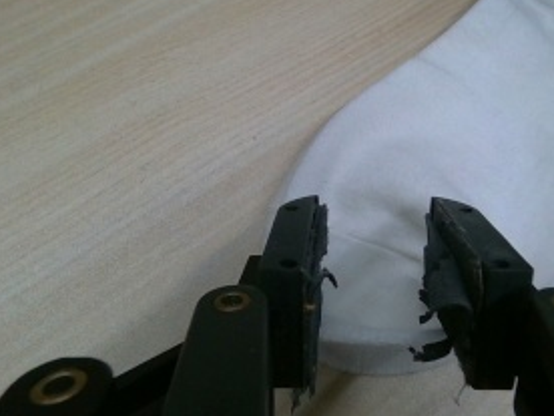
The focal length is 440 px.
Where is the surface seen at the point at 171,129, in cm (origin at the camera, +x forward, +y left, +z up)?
(13.3, 3.0, 2.3)

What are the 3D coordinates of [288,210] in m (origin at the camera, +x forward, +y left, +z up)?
(0.093, -0.003, 0.000)

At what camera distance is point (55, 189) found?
0.123 meters

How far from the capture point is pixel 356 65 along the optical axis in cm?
14.9

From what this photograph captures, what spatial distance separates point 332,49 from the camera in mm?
151

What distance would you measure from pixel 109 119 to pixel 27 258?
0.143 ft

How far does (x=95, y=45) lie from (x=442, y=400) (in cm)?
14.4

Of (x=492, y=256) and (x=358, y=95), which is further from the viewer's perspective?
(x=358, y=95)

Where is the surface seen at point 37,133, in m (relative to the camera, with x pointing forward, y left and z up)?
(0.129, 0.065, 0.020)

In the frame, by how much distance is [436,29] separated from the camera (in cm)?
15.9

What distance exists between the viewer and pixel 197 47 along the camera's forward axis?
146mm

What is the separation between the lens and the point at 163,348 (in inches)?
4.27

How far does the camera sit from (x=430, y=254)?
8.8 cm

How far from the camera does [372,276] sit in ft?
0.331

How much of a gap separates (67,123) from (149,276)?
51 millimetres

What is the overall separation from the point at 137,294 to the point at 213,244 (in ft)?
0.073

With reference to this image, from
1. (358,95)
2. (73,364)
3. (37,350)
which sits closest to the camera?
(73,364)

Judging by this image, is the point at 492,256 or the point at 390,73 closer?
the point at 492,256

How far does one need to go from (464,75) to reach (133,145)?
11.0 cm

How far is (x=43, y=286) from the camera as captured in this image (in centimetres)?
11.3

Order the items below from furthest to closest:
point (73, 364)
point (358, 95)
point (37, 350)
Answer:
point (358, 95)
point (37, 350)
point (73, 364)

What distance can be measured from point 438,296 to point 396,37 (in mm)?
114
